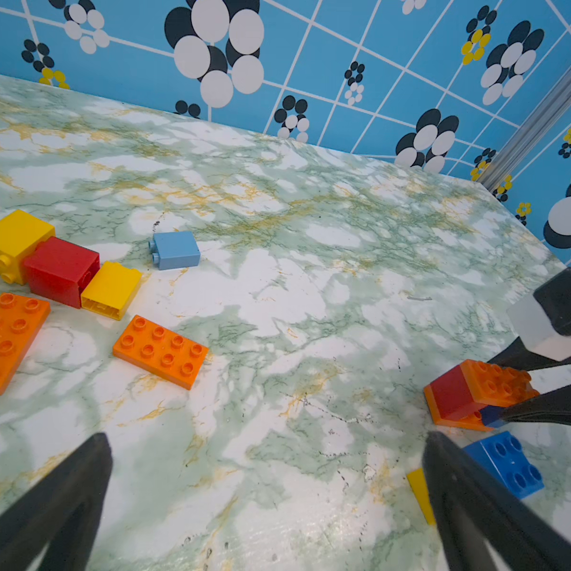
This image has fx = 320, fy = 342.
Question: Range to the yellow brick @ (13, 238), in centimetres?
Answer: ~24.1 cm

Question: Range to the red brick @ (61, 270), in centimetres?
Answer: ~23.8 cm

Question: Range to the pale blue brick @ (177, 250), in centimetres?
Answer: ~30.8 cm

